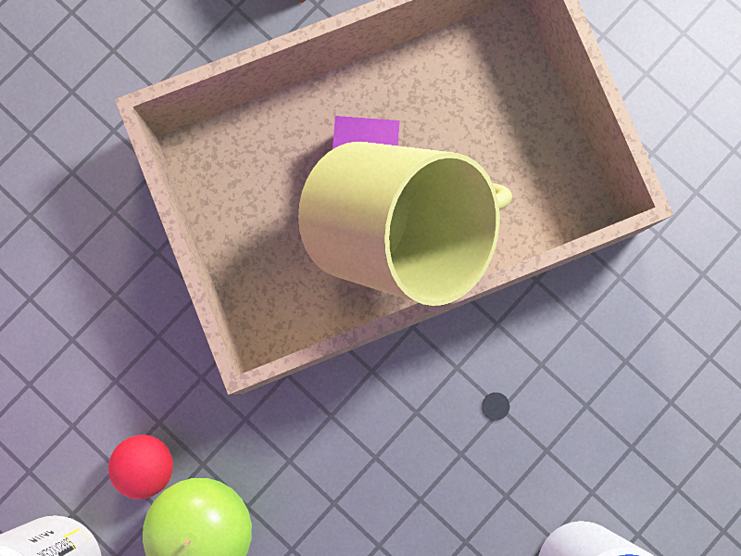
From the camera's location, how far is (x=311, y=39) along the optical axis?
59.6cm

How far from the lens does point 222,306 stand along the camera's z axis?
64.6cm

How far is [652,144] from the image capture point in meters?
0.668

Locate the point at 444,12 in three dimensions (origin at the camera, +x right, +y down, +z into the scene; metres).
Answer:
(0.051, -0.184, 0.644)

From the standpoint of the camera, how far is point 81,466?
0.635m

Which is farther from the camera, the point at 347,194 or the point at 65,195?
the point at 65,195

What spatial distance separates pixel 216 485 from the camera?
595 millimetres

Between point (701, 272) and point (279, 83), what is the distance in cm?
32.7

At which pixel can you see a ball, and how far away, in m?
(140,467), 0.595 m

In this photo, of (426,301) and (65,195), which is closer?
(426,301)

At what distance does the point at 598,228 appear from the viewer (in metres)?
0.657

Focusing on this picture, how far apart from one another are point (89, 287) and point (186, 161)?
11.1cm

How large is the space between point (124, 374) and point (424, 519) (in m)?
0.229

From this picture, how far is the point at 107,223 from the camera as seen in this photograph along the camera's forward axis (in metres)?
0.654

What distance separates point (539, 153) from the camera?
662 mm

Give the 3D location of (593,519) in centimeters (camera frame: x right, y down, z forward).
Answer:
(15.3, 16.5, 63.6)

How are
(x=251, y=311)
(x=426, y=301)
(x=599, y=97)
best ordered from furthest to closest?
(x=251, y=311)
(x=599, y=97)
(x=426, y=301)

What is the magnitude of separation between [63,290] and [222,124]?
16.1 cm
